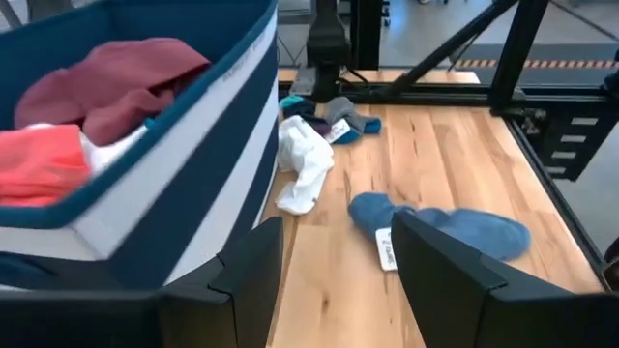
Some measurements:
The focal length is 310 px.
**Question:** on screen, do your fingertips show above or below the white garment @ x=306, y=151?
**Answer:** below

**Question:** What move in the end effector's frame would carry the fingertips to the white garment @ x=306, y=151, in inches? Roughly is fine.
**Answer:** 1 inch to the left, 3 inches down, 15 inches forward

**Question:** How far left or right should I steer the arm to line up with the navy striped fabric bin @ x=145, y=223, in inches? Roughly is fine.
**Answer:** 4 inches to the left

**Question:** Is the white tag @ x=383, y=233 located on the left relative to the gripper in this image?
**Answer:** no

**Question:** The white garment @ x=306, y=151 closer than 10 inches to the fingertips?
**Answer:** no

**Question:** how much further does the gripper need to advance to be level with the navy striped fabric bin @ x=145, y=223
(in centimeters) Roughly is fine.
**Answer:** approx. 6 centimeters

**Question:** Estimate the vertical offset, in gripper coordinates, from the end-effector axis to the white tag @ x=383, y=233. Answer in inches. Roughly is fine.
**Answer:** 6 inches down

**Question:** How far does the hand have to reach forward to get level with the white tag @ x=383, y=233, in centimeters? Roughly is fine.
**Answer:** approx. 24 centimeters

